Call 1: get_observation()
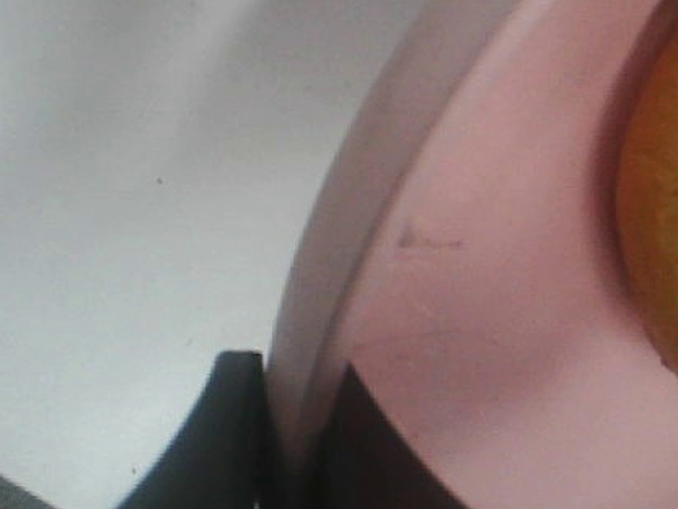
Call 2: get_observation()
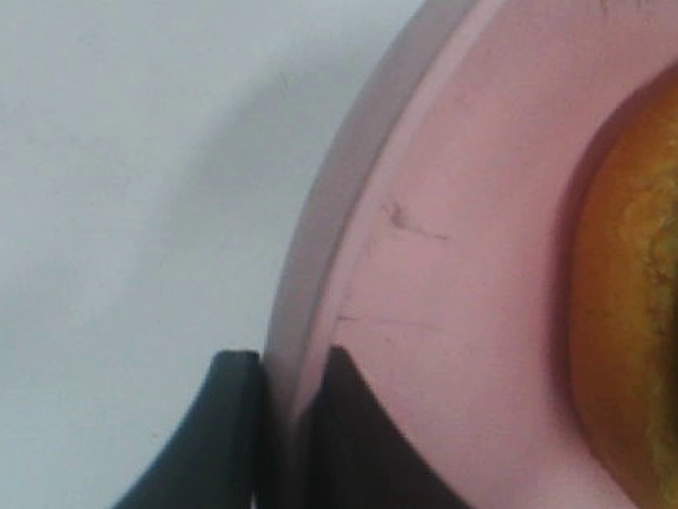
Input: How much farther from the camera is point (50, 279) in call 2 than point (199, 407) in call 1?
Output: 14.4 cm.
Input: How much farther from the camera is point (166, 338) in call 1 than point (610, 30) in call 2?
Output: 8.8 cm.
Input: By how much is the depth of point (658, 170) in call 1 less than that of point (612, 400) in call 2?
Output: 2.2 cm.
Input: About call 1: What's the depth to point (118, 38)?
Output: 17.6 cm.
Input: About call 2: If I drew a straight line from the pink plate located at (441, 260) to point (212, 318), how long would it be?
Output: 16.3 cm.
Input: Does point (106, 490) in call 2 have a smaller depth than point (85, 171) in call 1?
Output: No.
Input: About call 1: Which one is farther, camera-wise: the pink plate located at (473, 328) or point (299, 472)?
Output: The pink plate located at (473, 328).
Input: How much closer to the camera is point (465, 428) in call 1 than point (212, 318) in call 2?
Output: 15.2 cm.
